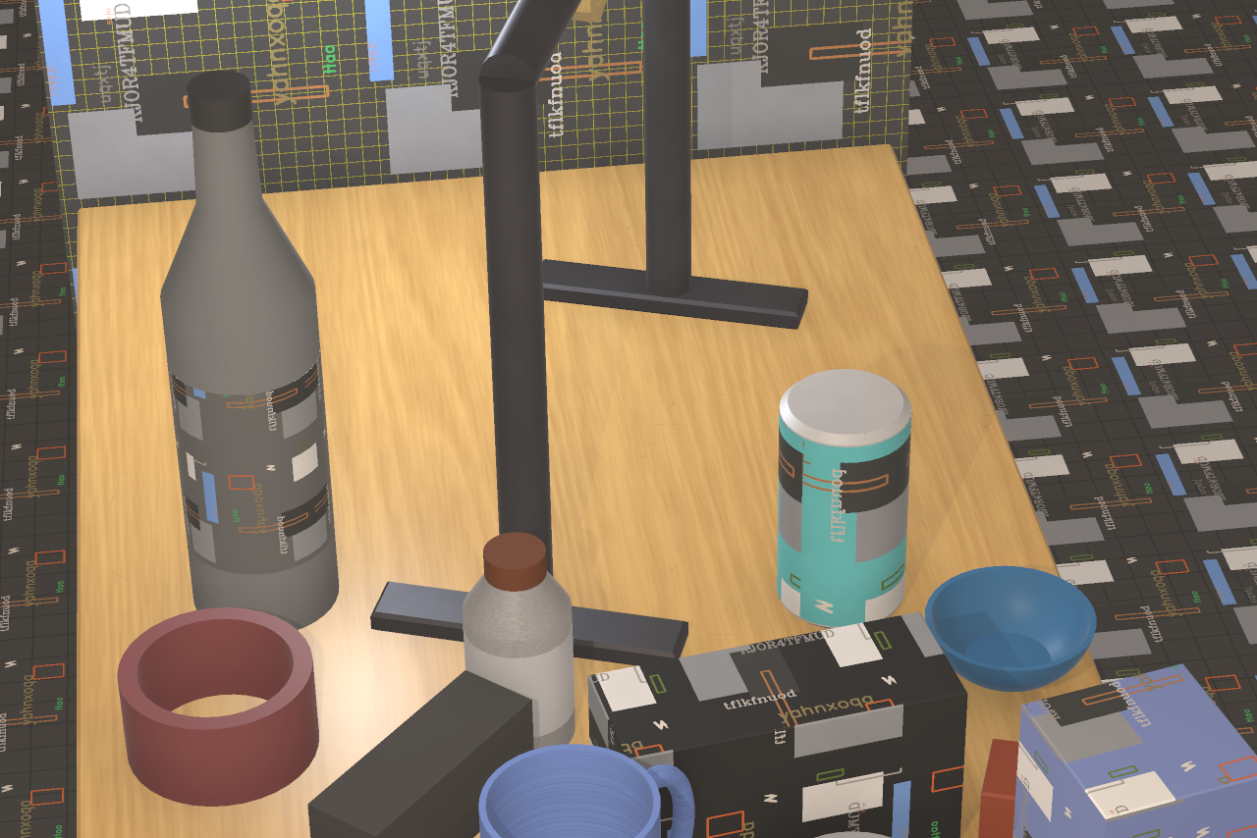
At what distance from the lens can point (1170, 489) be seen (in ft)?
11.216

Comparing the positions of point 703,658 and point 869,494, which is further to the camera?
point 869,494

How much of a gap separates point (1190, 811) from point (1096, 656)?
1863mm

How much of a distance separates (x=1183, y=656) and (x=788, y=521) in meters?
1.544

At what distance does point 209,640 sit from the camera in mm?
1694

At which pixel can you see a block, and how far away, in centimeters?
[429,767], 158.8 centimeters

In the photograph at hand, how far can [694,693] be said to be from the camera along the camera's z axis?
5.146ft

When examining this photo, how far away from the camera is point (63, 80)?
2.057 m

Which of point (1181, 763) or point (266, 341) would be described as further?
point (266, 341)

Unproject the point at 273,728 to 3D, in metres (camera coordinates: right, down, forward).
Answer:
(-0.169, 0.148, 1.632)

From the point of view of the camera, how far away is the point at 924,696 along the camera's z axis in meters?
1.564

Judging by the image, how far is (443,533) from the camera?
182.5cm

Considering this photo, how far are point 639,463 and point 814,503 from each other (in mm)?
191

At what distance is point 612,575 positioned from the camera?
1.792m

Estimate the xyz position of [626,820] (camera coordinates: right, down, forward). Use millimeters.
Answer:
(-1, 179, 1522)

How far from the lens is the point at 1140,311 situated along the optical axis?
3.688 metres

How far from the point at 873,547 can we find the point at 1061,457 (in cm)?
177.5

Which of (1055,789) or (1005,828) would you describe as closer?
(1055,789)
